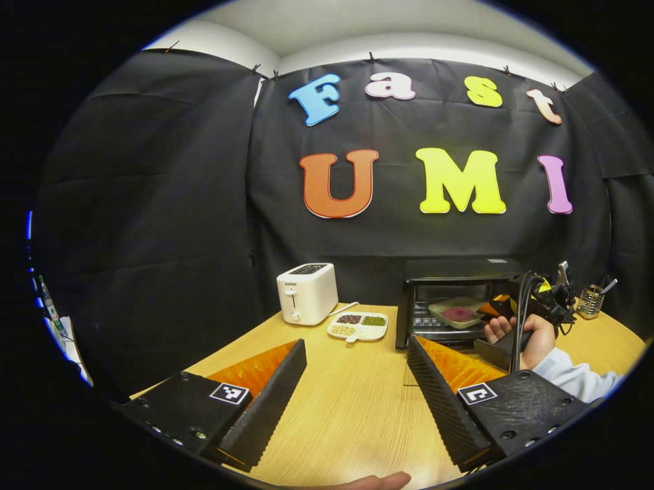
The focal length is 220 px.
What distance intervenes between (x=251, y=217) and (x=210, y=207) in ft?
0.661

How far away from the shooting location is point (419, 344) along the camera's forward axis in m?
0.118

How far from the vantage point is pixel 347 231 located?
760 millimetres

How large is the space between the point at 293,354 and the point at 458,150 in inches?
34.41

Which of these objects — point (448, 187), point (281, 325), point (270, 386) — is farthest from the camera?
point (448, 187)

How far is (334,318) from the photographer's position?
1.823 ft

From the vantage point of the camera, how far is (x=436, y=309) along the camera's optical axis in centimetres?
45.2

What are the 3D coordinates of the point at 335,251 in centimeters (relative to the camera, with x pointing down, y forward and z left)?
(2.6, 77.4, -3.0)

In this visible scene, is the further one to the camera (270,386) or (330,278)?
(330,278)

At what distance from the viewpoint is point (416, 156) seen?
0.681 meters

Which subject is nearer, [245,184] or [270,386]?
[270,386]

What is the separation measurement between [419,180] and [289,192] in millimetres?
475

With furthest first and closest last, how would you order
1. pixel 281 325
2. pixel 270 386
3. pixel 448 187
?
pixel 448 187, pixel 281 325, pixel 270 386

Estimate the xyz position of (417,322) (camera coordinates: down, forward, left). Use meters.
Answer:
(0.197, 0.426, -0.197)

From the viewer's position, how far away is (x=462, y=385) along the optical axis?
6.5cm

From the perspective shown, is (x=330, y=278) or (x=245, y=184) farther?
(x=245, y=184)

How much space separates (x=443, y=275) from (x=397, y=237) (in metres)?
0.354

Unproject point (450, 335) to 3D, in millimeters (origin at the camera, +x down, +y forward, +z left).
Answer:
(217, 363, -250)

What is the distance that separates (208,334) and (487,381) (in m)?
0.801

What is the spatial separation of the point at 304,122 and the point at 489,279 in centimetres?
91.3

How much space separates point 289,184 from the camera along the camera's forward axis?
2.602 ft

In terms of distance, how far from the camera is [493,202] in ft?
1.947

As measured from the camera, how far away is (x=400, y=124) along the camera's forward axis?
695mm
